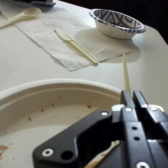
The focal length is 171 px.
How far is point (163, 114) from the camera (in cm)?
12.2
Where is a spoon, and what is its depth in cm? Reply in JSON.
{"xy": [30, 12], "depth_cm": 39.7}
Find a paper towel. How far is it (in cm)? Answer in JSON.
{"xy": [42, 35], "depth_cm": 33.2}
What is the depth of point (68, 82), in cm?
19.4
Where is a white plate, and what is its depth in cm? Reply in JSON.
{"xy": [51, 85], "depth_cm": 18.5}
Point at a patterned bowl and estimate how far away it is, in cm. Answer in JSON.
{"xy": [109, 28], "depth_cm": 39.4}
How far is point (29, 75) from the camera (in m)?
0.229
